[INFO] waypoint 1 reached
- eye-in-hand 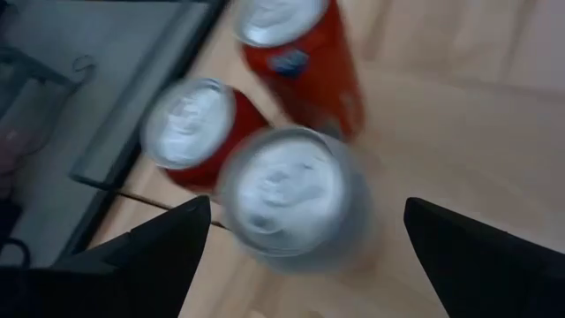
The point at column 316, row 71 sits 158 millimetres from the camera.
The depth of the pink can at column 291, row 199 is 99 millimetres.
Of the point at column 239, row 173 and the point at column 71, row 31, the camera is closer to the point at column 239, row 173.
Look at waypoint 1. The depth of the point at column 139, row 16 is 2222 millimetres.
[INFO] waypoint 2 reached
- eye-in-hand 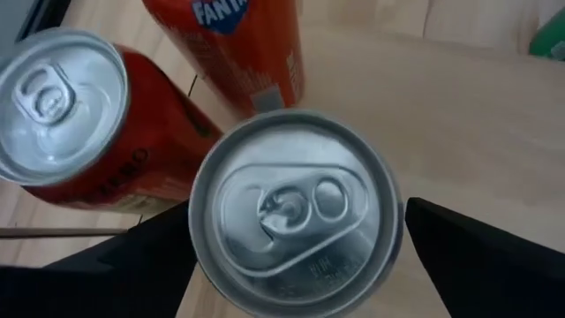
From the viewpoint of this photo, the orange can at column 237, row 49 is 117 millimetres away.
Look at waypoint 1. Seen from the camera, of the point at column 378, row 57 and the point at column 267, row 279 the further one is the point at column 378, row 57.
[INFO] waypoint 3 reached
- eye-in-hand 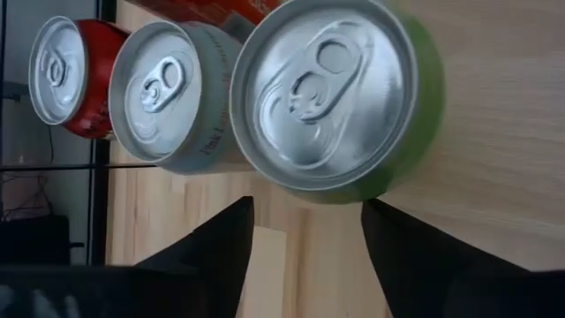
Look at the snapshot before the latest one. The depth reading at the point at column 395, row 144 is 190 millimetres.
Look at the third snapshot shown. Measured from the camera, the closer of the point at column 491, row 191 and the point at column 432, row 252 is the point at column 432, row 252.
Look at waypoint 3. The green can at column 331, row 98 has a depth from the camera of 72 millimetres.
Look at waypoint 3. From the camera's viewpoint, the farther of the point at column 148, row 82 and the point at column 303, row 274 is the point at column 303, row 274.
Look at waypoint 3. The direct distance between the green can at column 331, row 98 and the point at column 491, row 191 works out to 132 millimetres.
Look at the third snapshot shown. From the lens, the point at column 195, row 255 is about 63 millimetres away.
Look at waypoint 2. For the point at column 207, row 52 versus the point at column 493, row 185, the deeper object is the point at column 493, row 185.
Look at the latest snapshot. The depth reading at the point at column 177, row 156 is 103 millimetres.
